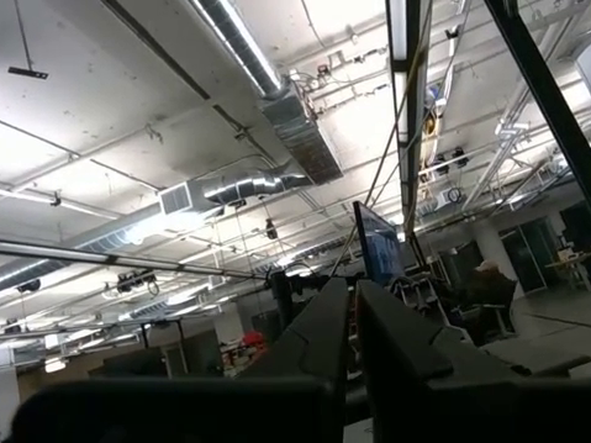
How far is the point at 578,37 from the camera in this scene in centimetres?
312.6

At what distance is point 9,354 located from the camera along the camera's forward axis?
4640 millimetres

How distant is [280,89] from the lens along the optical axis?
2559 mm

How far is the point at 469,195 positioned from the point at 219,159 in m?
3.00

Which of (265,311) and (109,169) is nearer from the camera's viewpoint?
(109,169)

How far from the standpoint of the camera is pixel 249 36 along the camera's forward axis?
6.694 feet

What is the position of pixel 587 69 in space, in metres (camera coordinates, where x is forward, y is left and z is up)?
(3.170, -2.422, 1.257)

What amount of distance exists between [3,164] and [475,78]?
12.311ft

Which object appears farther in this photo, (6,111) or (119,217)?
(119,217)

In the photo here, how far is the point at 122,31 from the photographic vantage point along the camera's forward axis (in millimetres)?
2232

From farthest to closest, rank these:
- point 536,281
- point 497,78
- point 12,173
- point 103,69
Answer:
point 536,281, point 497,78, point 12,173, point 103,69

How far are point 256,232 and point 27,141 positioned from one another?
9.224 feet

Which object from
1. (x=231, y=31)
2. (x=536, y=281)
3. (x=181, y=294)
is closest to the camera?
(x=231, y=31)

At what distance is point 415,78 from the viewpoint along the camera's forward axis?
230.4 centimetres

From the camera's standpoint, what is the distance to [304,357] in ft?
0.21

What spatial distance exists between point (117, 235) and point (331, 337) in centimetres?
404.0

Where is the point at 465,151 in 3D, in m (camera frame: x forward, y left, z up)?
(4.667, -2.033, 0.837)

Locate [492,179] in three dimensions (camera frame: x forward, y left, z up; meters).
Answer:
(4.696, -2.383, 0.504)

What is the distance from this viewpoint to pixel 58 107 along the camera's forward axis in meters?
2.58

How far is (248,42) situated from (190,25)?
1.570ft

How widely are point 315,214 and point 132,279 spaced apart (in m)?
2.43

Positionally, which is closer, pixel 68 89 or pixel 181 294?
pixel 68 89

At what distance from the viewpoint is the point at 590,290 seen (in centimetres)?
412.3
